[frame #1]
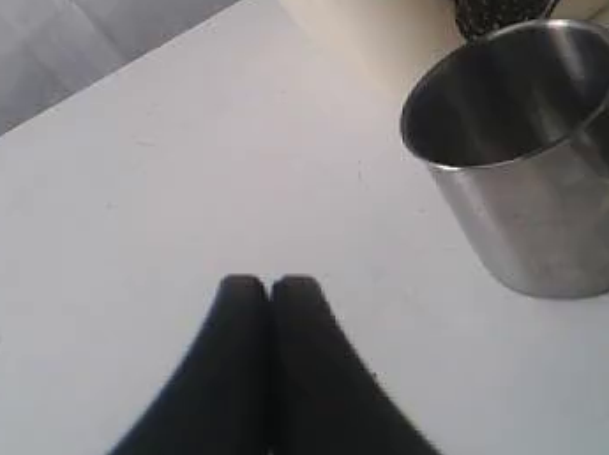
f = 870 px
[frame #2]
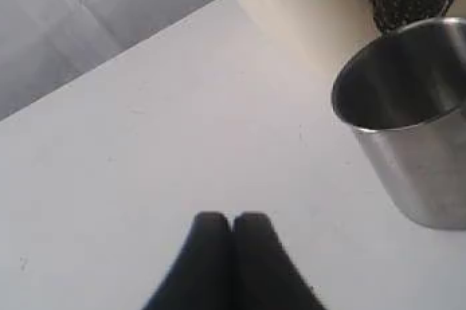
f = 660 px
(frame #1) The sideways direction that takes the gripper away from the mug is left.
